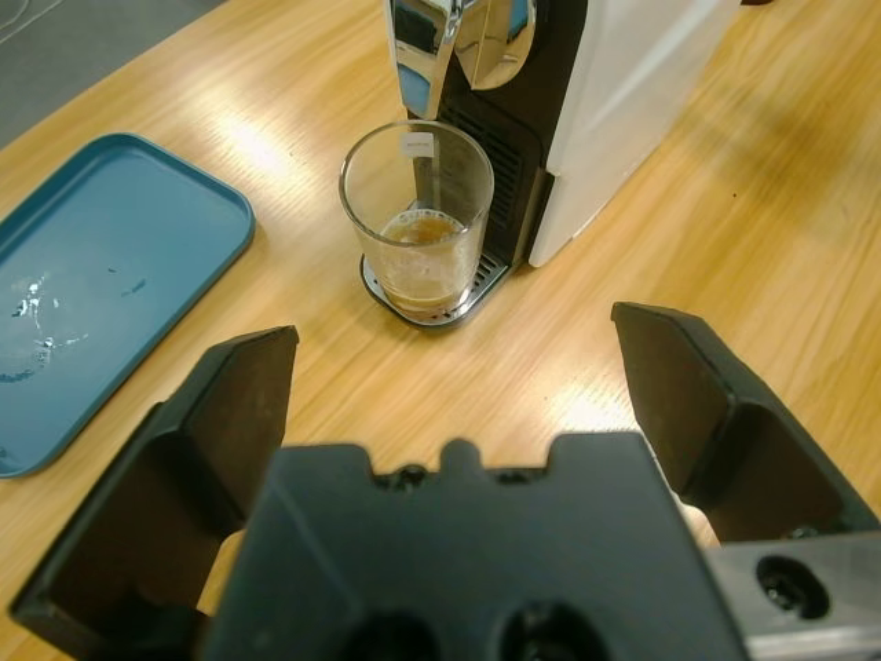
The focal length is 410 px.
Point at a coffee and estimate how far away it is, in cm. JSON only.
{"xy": [420, 262], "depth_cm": 19.9}
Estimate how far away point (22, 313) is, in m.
0.278
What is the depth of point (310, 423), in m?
0.260
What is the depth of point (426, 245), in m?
0.185
